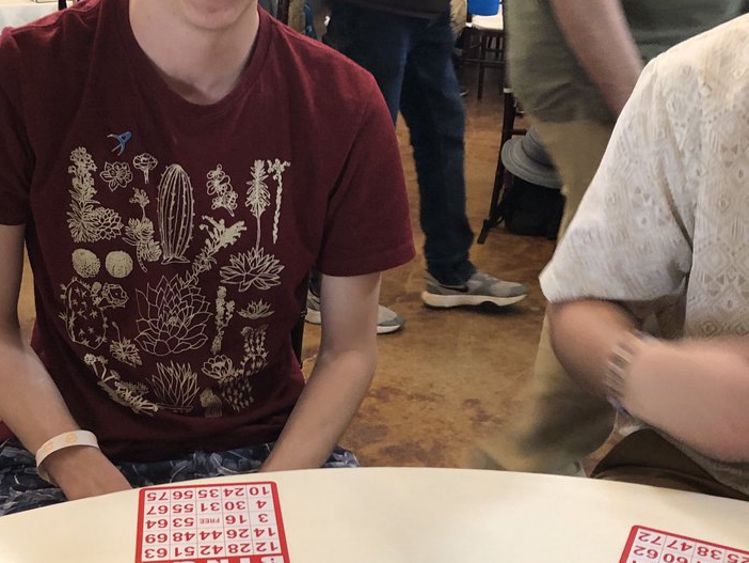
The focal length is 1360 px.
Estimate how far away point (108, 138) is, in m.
1.383
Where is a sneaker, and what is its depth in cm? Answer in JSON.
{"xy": [473, 293], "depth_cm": 324.1}
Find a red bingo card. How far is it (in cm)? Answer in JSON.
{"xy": [209, 530], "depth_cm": 111.6}
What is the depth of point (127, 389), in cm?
146.8
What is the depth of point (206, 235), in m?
1.402
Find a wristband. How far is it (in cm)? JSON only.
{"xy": [621, 369], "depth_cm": 118.5}
